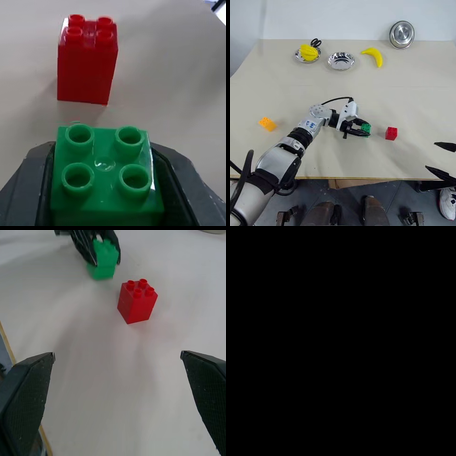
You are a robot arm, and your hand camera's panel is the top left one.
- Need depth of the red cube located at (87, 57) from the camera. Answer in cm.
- Maybe 14.7 centimetres.
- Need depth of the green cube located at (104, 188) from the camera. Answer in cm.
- Maybe 7.5 centimetres.
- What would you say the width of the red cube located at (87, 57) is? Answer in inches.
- Approximately 1.3 inches.
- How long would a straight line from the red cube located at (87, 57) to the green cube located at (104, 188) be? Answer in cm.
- Roughly 9.2 centimetres in a straight line.
